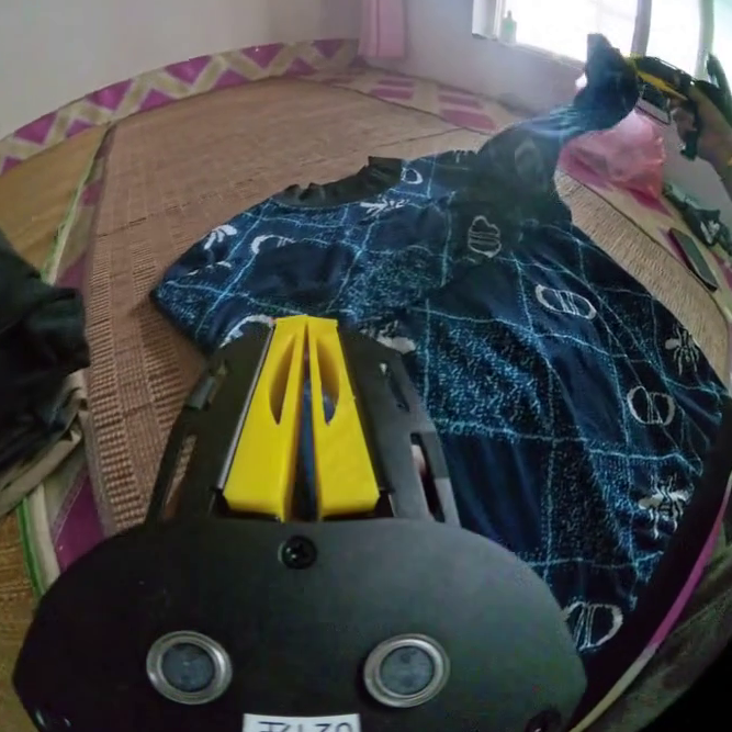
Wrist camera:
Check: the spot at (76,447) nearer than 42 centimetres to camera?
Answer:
Yes
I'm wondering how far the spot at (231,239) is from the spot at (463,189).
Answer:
My estimate is 39 centimetres.
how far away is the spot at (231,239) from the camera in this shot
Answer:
I'd estimate 37 centimetres.
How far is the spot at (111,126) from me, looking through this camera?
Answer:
Roughly 82 centimetres.
